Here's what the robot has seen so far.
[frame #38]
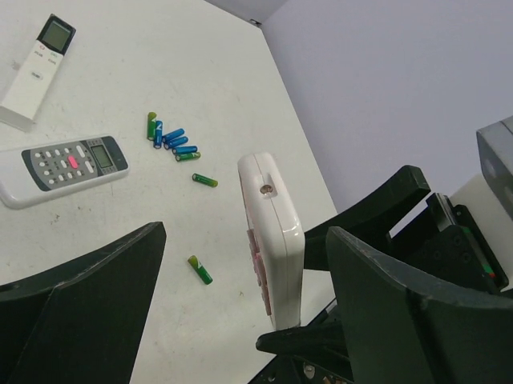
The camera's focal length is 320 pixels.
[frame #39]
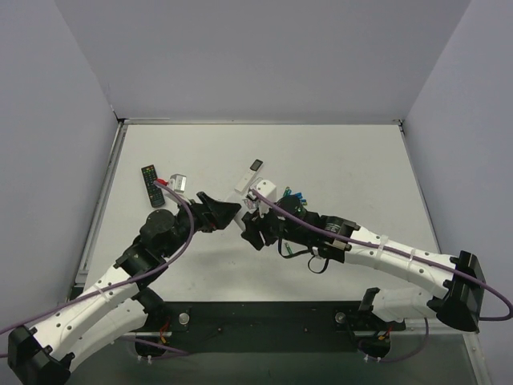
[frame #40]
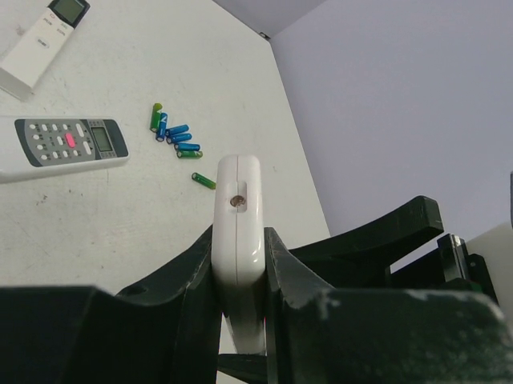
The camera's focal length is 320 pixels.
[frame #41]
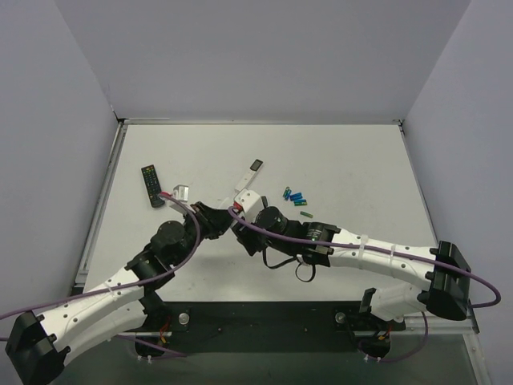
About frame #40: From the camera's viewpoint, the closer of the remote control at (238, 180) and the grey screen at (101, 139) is the remote control.
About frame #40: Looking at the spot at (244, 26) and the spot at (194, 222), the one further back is the spot at (244, 26).
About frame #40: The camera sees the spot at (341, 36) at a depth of 79.0 cm.
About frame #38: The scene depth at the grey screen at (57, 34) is 35.7 cm.
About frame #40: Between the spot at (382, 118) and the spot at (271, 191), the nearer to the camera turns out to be the spot at (271, 191).
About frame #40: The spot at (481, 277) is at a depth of 14.7 cm.
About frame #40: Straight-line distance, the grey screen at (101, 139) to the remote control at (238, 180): 27.3 cm.
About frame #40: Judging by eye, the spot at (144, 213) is 36.2 cm from the camera.
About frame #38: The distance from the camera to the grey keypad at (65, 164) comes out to 32.0 cm.
